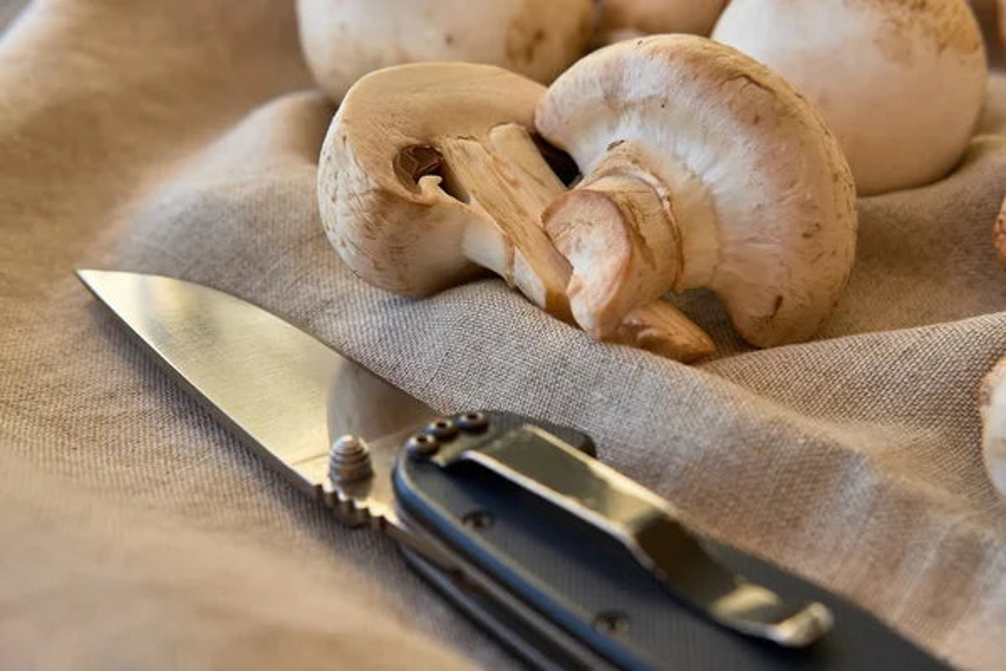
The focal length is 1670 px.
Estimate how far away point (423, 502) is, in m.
0.19
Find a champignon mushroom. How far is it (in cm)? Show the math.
Position in the image: (456, 192)
Endpoints: (339, 111), (691, 359)
Size in pixels = √((691 - 339)² + (359 - 111)²) = 431 px
Actual size ≈ 6.0 cm
Distance from the camera = focal length · actual size / size in pixels = 1670 · 6.0 / 431 = 23.2 cm
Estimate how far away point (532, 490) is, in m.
0.18
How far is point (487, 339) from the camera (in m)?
0.23
